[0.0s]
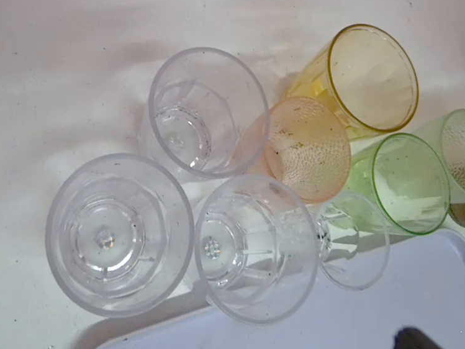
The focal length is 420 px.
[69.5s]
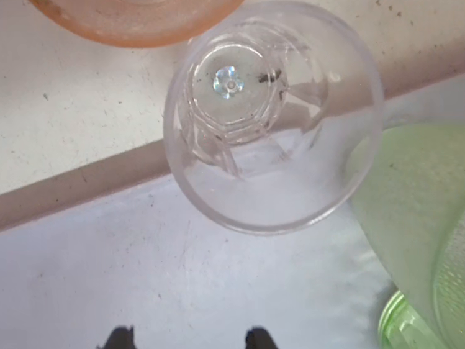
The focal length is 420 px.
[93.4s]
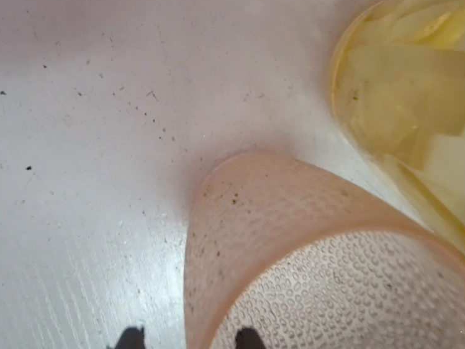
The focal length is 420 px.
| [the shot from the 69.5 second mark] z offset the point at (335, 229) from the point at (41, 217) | 3.5 centimeters |
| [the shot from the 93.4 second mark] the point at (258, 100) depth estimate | 15.9 centimeters |
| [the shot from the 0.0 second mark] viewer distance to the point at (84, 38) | 33.0 centimeters |
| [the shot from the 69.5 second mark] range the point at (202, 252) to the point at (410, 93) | 11.6 centimeters |
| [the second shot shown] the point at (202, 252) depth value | 20.2 centimeters |
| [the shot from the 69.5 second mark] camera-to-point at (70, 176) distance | 18.0 centimeters |
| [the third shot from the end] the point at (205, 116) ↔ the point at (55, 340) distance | 19.4 centimeters |
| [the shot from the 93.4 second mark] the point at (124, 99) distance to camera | 14.6 centimeters |
